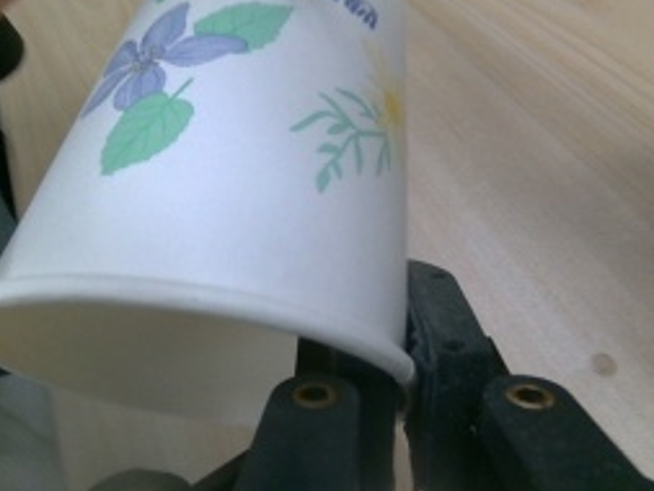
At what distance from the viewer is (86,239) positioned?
0.069 metres

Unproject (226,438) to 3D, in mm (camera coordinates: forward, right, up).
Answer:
(163, -29, -57)

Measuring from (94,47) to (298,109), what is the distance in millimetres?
259

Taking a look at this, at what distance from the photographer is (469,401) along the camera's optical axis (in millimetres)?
75

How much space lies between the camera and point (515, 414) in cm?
6.6

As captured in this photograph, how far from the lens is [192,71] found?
0.262 feet

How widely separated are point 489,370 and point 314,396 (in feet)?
0.081

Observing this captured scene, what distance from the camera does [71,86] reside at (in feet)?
0.929

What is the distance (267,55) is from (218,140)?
0.053 feet

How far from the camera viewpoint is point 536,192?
180 millimetres

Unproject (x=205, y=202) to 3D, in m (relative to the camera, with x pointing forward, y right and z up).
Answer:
(0.070, -0.015, 0.005)

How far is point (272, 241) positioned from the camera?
71 millimetres

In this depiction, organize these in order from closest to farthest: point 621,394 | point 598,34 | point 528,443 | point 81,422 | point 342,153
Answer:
point 528,443 → point 342,153 → point 621,394 → point 81,422 → point 598,34

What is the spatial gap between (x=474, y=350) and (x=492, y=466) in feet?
0.050

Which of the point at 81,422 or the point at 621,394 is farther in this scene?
the point at 81,422

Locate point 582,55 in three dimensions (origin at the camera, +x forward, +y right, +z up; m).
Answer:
(0.206, 0.094, 0.069)

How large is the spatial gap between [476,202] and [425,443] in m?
0.120

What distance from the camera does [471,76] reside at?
0.215 metres

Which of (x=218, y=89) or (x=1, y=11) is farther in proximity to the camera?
(x=1, y=11)

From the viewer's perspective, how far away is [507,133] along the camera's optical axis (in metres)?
0.196

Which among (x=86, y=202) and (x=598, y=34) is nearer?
(x=86, y=202)

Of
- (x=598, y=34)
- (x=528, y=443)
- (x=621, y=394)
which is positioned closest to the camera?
(x=528, y=443)

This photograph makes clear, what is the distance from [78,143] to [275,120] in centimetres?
2.9
